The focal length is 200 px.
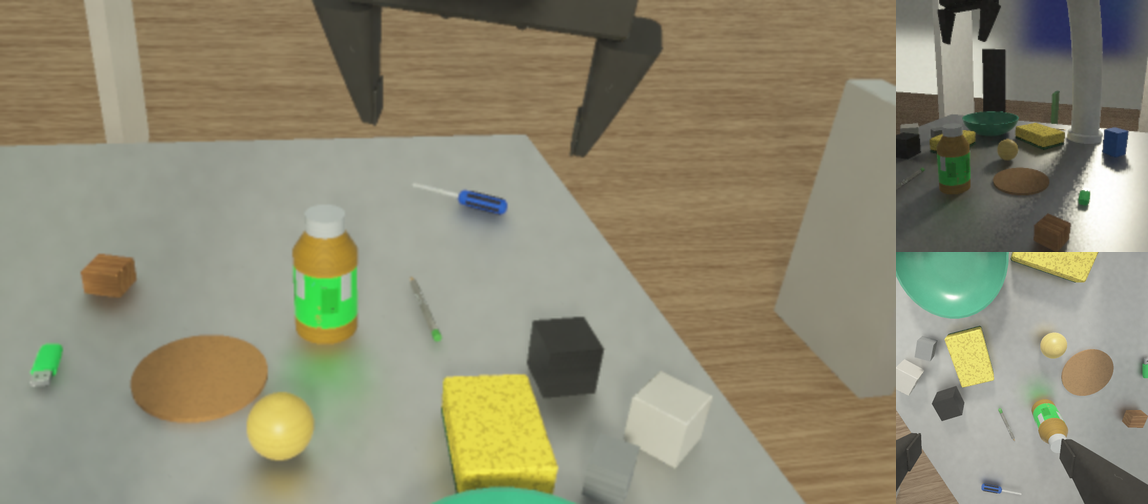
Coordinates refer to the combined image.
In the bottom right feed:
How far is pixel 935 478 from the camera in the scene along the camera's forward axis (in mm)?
1426

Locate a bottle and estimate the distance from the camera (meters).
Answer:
(1050, 423), 0.346 meters

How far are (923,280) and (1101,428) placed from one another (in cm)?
45.1

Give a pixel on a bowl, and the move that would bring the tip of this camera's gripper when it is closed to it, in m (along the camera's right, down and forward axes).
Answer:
(951,280), offset (-0.084, -0.197, 0.143)

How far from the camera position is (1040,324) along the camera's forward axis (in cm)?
34.2

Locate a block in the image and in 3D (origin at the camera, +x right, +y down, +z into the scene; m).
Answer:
(925, 348), at (-0.157, -0.047, 0.297)

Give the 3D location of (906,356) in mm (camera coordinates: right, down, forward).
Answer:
(-208, -39, 323)

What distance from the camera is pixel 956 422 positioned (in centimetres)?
40.3

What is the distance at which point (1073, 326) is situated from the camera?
13.94 inches

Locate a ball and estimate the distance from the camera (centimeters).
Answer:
(1053, 345), 31.9 centimeters

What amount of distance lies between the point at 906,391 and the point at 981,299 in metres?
0.198

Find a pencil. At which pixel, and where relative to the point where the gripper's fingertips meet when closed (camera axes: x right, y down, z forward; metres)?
(1006, 423), offset (-0.012, 0.048, 0.276)

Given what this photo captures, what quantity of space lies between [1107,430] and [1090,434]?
3.8 cm

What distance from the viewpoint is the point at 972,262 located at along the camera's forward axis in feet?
0.917

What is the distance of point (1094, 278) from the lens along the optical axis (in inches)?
12.83

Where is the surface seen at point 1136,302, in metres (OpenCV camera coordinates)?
(0.181, -0.124, 0.354)

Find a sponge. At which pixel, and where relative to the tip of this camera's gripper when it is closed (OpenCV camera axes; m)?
[970,356], offset (-0.063, -0.084, 0.173)

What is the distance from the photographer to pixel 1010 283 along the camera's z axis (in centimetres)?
30.5

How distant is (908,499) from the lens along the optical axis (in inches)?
58.74
